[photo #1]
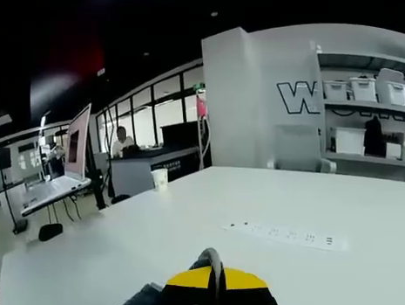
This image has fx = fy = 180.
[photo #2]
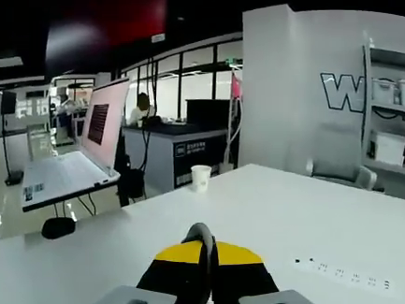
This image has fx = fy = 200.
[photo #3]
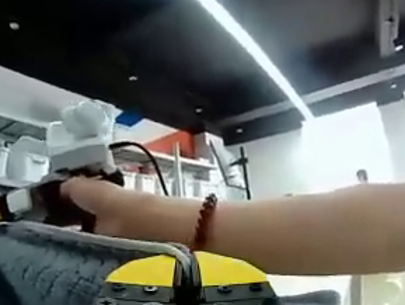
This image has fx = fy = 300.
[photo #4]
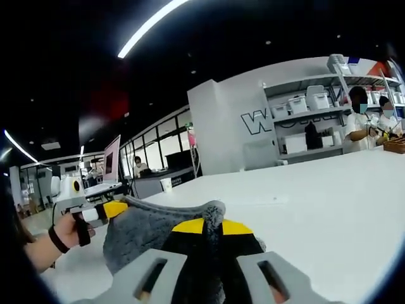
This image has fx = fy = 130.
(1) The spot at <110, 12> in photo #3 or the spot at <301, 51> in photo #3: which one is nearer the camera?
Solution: the spot at <110, 12> in photo #3
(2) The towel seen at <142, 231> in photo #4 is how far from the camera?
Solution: 0.15 metres
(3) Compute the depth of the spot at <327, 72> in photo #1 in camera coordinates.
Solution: 1.82 metres
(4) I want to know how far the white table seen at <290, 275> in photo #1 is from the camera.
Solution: 0.21 metres
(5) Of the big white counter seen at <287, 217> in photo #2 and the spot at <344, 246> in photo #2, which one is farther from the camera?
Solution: the big white counter seen at <287, 217> in photo #2
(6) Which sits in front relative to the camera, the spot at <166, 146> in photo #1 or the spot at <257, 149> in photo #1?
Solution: the spot at <257, 149> in photo #1
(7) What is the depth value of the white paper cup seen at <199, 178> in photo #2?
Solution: 0.68 metres
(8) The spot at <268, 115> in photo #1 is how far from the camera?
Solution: 2.48 metres
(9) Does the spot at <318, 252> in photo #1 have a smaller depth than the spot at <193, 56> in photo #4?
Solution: yes
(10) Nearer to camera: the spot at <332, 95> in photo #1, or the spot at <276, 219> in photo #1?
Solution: the spot at <276, 219> in photo #1
